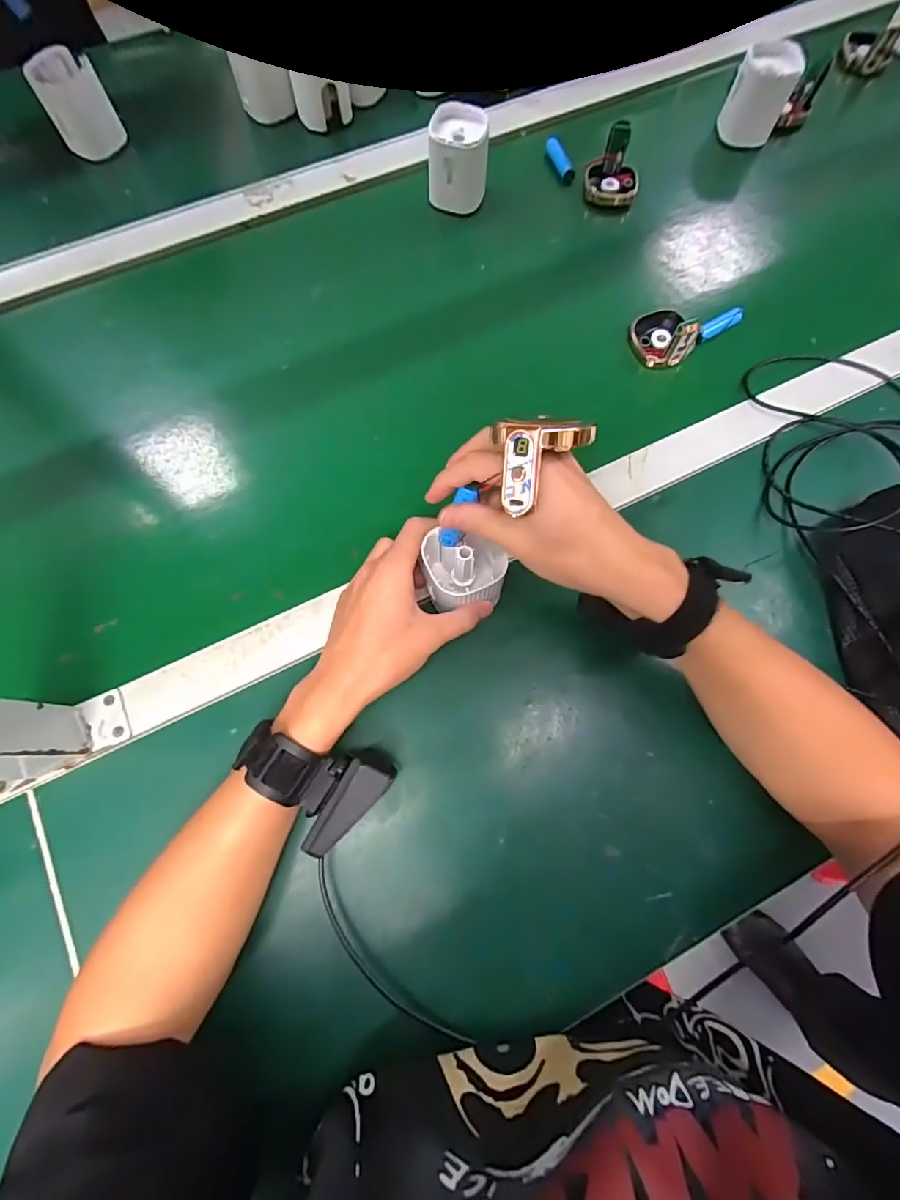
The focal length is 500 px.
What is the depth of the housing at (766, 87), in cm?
53.9
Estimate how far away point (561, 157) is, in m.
0.533
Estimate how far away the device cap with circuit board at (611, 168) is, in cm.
51.9
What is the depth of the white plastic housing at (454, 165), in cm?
50.2
